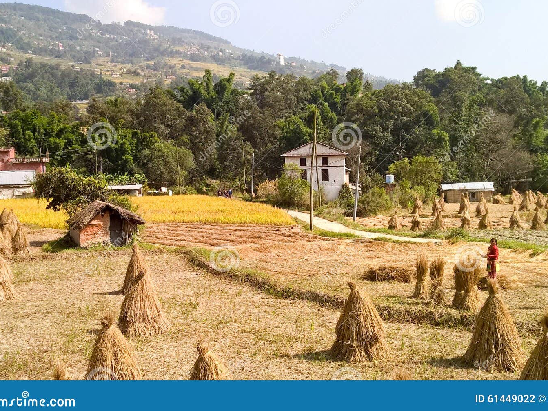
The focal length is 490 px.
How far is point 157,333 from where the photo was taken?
963 cm

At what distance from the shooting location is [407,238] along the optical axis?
21373 mm

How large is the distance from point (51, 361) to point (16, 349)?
3.68 ft

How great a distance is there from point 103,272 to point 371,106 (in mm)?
47403

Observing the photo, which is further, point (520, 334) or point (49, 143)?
point (49, 143)

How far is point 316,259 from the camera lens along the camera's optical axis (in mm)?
17338

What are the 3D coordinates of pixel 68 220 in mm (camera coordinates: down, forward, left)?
(604, 19831, 8201)

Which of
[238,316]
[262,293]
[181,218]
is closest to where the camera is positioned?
[238,316]

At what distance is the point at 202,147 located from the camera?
59.9 metres

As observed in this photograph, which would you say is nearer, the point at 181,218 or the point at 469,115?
the point at 181,218

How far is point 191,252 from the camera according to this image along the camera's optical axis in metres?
18.5

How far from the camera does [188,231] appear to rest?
81.9 feet

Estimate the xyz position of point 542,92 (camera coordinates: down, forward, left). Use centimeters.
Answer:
(-1836, 7844, -4351)

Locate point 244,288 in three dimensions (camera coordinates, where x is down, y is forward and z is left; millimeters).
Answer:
(2283, 13478, 815)

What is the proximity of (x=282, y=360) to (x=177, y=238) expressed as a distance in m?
15.1

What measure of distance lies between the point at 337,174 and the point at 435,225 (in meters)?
19.8

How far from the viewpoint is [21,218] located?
2793 centimetres

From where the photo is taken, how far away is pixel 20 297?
1277 centimetres

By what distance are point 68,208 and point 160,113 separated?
142 ft

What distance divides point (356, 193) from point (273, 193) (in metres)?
13.9

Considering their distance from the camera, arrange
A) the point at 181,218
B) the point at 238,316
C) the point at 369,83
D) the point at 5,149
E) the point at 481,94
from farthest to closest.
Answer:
the point at 369,83
the point at 481,94
the point at 5,149
the point at 181,218
the point at 238,316

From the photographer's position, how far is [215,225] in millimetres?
26755

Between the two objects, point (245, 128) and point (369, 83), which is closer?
point (245, 128)
